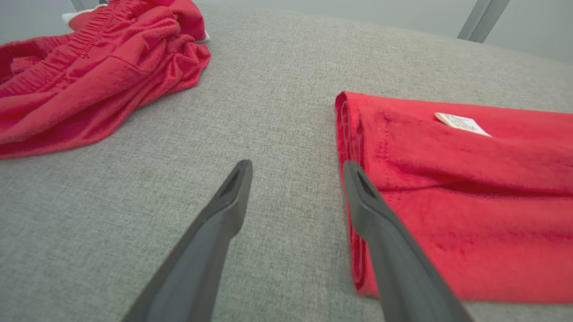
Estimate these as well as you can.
Comparing point [370, 223] and point [106, 134], the more distant object is point [106, 134].
The range from the camera to point [439, 88] is 0.201 meters.
Of the two, point [380, 89] and point [524, 171], the farther is point [380, 89].
The Euclidean distance from point [370, 223] to point [272, 198] measures 0.063 meters.
